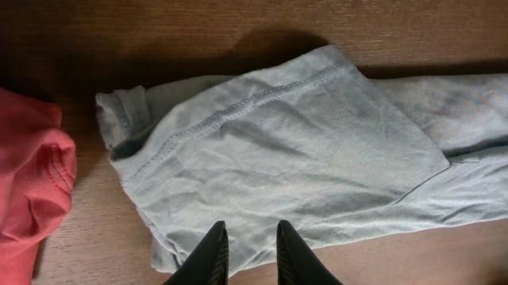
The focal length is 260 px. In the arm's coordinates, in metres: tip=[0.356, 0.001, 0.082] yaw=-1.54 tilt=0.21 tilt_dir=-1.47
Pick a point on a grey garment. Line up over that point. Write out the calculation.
Grey garment: pixel (290, 146)
Where the gripper would land: (226, 142)
Error right in the image ≈ 0.045 m
Error up in the image ≈ -0.009 m
Image right, in the arm's axes = (cos(yaw), sin(yaw)) = (cos(-1.54), sin(-1.54)) = (0.031, -1.000)
Image up, in the arm's axes = (-sin(yaw), cos(yaw)) = (1.000, 0.031)
Move = error right × image right + error up × image up = 0.045 × (0.031, -1.000) + (-0.009) × (1.000, 0.031) = (-0.008, -0.045) m
New position = tip + move = (0.356, 0.001) + (-0.008, -0.045) = (0.348, -0.044) m
Length of the move = √((-0.008)² + (-0.045)²) = 0.046 m
Lined up already (within 0.02 m)? 0.046 ≥ 0.02, so no
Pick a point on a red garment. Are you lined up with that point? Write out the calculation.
Red garment: pixel (36, 130)
Where the gripper would land: (226, 142)
Error right in the image ≈ -0.085 m
Error up in the image ≈ 0.029 m
Image right, in the arm's axes = (cos(yaw), sin(yaw)) = (cos(-1.54), sin(-1.54)) = (0.031, -1.000)
Image up, in the arm's axes = (-sin(yaw), cos(yaw)) = (1.000, 0.031)
Move = error right × image right + error up × image up = -0.085 × (0.031, -1.000) + 0.029 × (1.000, 0.031) = (0.026, 0.086) m
New position = tip + move = (0.356, 0.001) + (0.026, 0.086) = (0.382, 0.087) m
Length of the move = √(0.026² + 0.086²) = 0.090 m
Lined up (within 0.02 m)? 0.090 ≥ 0.02, so no
